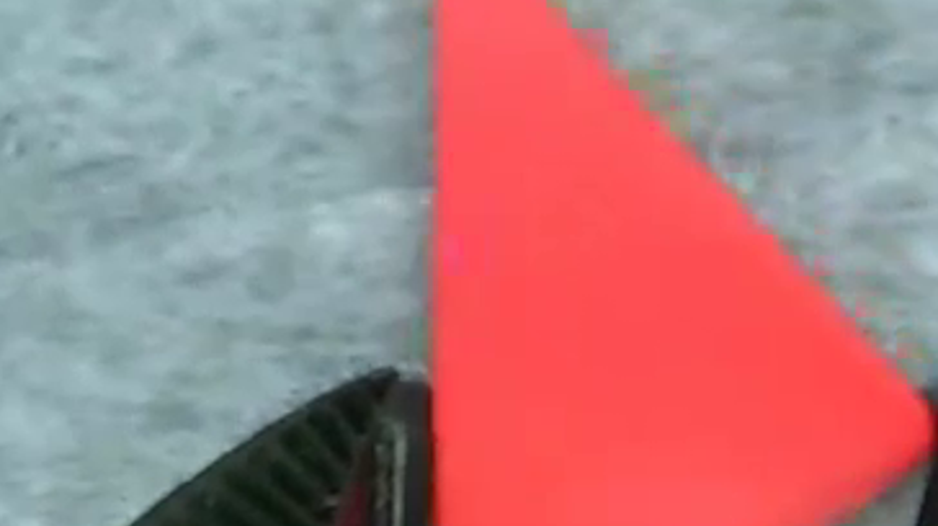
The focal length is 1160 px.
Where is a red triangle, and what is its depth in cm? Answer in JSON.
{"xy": [666, 411], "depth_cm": 10.7}
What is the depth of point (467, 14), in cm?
10.0
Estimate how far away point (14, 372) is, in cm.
11.5
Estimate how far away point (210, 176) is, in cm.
10.8
